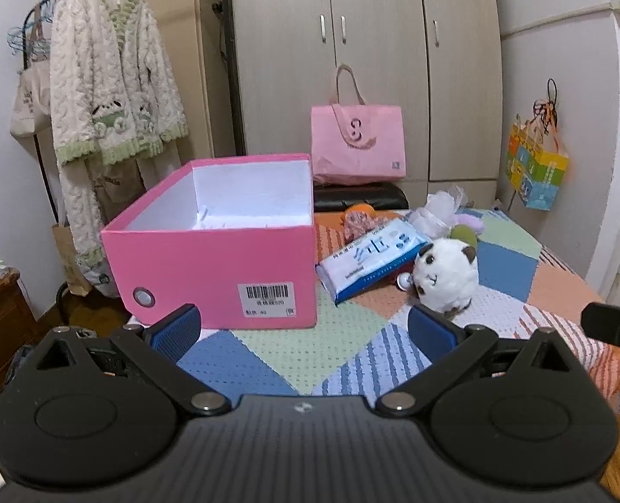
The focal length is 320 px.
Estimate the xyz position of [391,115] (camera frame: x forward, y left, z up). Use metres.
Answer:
(1.016, -0.281, 0.464)

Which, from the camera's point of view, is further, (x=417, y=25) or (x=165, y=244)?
(x=417, y=25)

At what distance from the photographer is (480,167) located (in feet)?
3.936

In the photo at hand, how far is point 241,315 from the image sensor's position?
30.2 cm

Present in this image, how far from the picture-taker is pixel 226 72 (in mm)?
1263

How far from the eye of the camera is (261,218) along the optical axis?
0.551 m

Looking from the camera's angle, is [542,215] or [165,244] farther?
[542,215]

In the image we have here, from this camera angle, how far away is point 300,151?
1.157m

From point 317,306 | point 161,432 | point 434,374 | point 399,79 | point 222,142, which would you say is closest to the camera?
point 161,432

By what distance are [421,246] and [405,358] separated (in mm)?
122

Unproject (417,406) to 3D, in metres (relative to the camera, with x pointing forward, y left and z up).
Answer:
(0.059, -0.022, -0.032)

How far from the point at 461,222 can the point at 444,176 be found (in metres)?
0.887

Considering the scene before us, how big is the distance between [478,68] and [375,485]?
1.387 m

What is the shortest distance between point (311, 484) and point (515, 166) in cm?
118.5

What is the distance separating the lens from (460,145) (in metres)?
1.156

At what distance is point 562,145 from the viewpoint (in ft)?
2.451

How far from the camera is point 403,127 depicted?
1.121 meters

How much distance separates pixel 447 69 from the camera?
3.324 ft

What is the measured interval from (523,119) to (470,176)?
15.03 inches

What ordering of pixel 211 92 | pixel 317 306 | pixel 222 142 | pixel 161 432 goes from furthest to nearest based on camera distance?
pixel 222 142
pixel 211 92
pixel 317 306
pixel 161 432

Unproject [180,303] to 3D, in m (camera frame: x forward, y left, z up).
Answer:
(0.297, 0.126, -0.053)

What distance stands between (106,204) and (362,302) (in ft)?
4.704
